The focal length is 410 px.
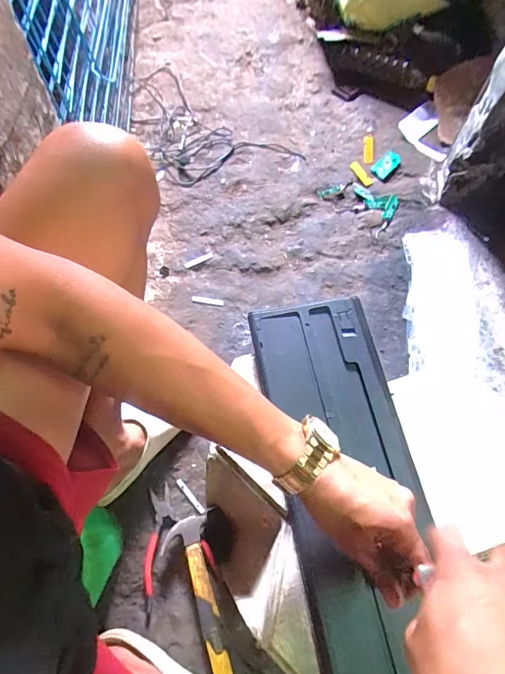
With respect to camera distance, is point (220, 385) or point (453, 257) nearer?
point (220, 385)

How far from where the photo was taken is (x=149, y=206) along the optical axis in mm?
394

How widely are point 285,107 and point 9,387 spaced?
87.8 centimetres

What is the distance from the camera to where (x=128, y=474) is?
605mm

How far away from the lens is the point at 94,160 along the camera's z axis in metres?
0.358

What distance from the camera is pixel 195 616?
1.925 ft

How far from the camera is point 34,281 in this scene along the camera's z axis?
0.867 feet

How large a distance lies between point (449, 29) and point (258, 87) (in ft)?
1.700

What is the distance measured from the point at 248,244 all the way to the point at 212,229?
0.255 feet

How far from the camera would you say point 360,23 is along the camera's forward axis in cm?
96.8

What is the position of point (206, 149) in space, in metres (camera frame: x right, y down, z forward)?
(-0.101, -0.409, 0.884)

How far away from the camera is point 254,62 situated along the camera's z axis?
99.5 centimetres

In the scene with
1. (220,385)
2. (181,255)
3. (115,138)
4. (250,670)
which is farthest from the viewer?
(181,255)

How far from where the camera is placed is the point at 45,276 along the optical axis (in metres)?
0.271

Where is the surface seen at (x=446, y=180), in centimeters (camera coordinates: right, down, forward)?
(42.9, -34.5, 89.6)

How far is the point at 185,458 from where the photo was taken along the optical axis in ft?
2.222

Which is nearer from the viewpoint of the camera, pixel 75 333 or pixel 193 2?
pixel 75 333

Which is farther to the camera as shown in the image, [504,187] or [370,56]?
[370,56]

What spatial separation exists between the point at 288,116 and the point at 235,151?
17.2cm

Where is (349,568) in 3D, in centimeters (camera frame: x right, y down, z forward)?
(9.5, 22.7, 39.9)

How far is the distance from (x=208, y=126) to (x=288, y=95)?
223 millimetres

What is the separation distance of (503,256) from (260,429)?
0.792 m

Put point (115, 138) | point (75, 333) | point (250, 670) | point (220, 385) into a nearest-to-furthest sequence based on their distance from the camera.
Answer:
point (75, 333) < point (220, 385) < point (115, 138) < point (250, 670)
